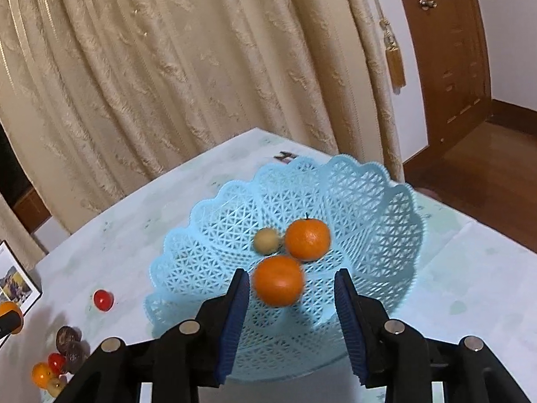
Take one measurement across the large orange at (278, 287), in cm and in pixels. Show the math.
Actual span ~ 3.6 cm
Edges: (278, 255), (278, 306)
Span in pixels = 306 - 255 = 51 px
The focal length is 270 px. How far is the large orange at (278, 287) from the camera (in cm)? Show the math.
Depth = focal length * actual span / span in pixels = 270 * 3.6 / 51 = 19.1 cm
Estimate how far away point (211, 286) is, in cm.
22.7
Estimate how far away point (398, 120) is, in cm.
118.8
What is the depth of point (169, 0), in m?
0.541
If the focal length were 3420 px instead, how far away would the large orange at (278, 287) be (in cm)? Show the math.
Depth = focal length * actual span / span in pixels = 3420 * 3.6 / 51 = 241.4 cm
